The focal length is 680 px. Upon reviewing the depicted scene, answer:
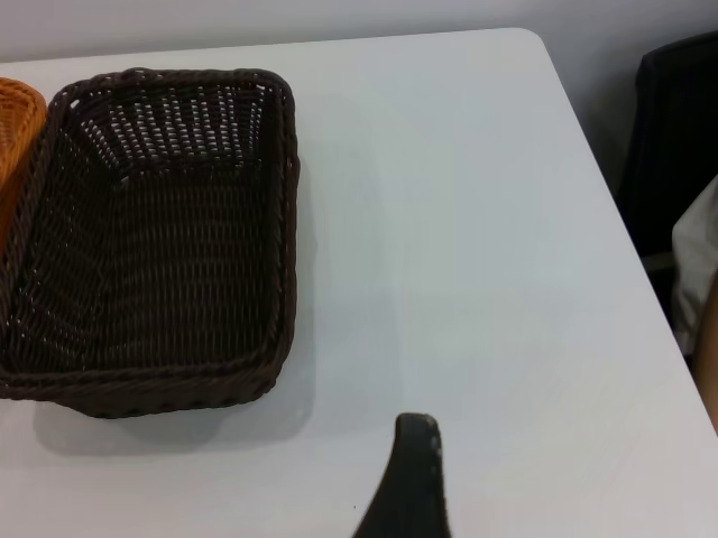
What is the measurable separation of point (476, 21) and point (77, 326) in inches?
21.19

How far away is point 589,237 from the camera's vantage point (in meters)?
0.579

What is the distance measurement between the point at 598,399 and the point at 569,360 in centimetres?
3.5

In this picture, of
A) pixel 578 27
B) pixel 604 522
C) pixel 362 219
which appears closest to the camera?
pixel 604 522

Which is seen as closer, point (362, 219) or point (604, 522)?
point (604, 522)

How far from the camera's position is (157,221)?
59.2 centimetres

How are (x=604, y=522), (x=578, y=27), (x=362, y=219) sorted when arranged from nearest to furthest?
(x=604, y=522) < (x=362, y=219) < (x=578, y=27)

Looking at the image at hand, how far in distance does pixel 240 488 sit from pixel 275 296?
127 mm

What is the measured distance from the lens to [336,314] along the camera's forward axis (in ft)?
1.706

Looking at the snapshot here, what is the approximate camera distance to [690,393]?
49.6 centimetres

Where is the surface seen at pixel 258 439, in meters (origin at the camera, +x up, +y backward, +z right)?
(-0.112, -0.462, -0.064)

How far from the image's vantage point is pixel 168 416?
0.477m

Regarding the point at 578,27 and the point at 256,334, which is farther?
the point at 578,27

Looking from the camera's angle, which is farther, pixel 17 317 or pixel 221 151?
pixel 221 151

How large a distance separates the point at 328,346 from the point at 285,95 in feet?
0.710

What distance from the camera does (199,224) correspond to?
1.937 feet

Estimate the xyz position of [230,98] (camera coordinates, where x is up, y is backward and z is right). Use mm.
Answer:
(155, -598, -107)

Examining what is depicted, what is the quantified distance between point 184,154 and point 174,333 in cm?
19.1

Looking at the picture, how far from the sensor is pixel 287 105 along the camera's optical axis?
562mm

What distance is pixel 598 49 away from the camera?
2.731 ft

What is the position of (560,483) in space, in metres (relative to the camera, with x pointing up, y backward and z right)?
(-0.138, -0.455, 0.137)

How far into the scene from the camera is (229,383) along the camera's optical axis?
1.348ft

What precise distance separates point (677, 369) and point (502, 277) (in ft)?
0.470
